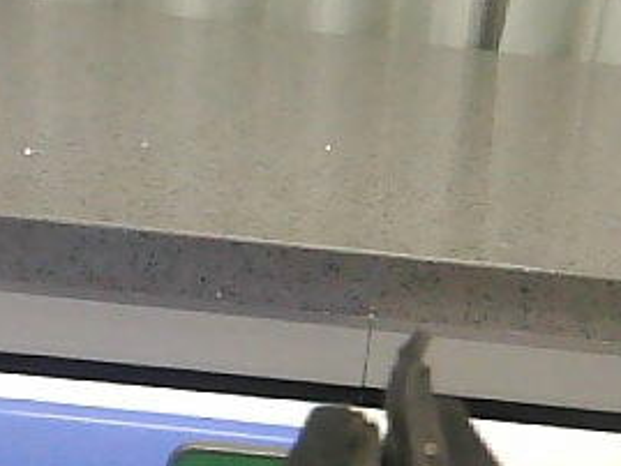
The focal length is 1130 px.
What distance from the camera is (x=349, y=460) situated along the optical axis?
0.345ft

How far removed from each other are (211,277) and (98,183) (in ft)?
0.351

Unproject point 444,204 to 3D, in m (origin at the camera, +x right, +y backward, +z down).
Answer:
(0.084, -0.702, -0.018)

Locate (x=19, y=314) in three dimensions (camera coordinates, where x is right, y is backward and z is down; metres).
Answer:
(-0.162, -0.646, 0.046)

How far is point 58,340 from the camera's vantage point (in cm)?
65.1

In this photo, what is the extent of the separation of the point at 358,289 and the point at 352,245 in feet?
0.080

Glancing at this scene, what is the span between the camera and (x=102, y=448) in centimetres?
54.6

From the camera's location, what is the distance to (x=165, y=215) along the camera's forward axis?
641 mm

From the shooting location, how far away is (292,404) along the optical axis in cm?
64.5

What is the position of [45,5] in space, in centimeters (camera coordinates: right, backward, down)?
(-28.0, -122.0, -24.1)

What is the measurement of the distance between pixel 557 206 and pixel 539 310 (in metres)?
0.120

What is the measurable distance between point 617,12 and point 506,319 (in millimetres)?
668

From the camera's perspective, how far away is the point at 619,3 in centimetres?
118.1

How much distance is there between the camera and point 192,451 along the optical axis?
460 mm

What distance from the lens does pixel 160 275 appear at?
62.6cm

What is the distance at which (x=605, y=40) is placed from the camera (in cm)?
119.3
